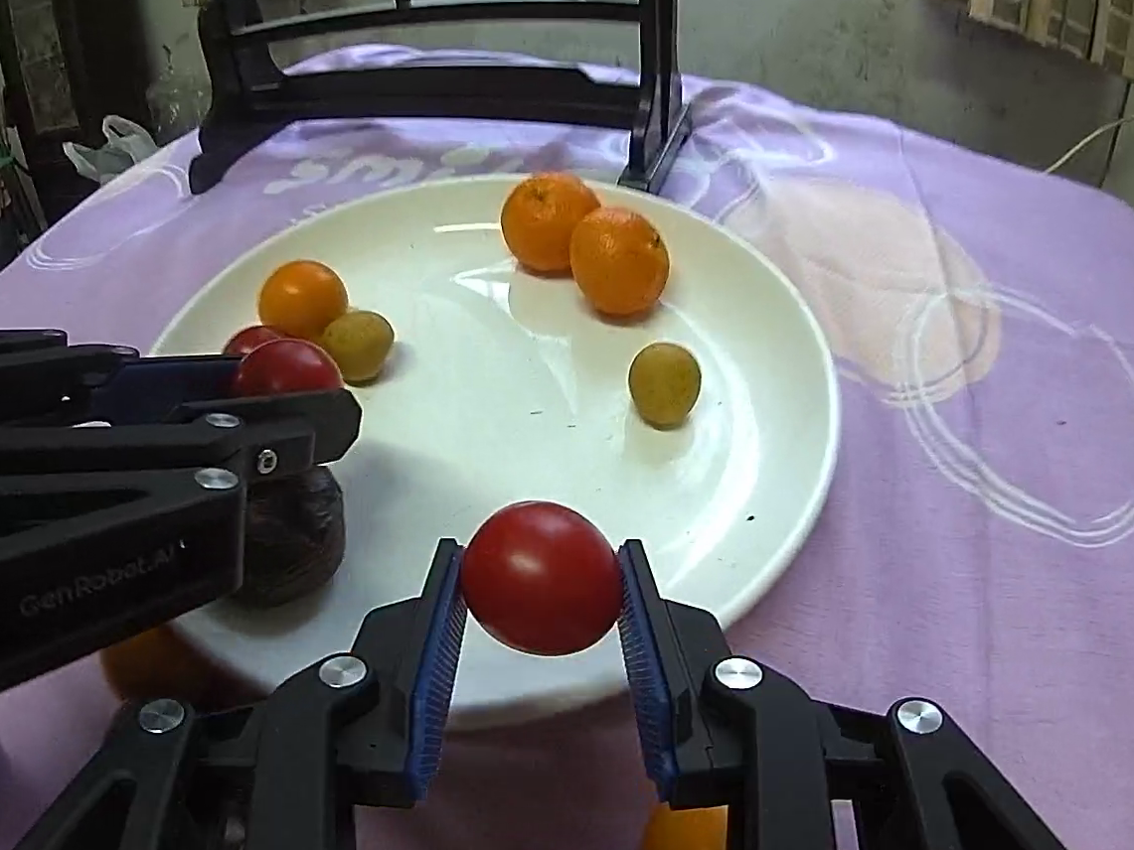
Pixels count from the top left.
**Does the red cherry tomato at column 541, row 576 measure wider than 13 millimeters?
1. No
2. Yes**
2.

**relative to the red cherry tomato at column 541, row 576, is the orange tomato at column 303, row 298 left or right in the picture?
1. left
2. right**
1.

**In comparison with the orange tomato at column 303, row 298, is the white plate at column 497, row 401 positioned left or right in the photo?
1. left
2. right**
2.

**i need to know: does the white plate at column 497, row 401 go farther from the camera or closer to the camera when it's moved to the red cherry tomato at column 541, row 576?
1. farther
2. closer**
2.

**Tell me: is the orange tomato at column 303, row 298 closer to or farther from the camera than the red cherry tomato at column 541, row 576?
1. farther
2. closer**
1.

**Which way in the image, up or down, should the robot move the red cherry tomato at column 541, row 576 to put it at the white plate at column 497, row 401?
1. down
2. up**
2.

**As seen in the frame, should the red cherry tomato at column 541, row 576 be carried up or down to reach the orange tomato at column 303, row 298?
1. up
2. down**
1.

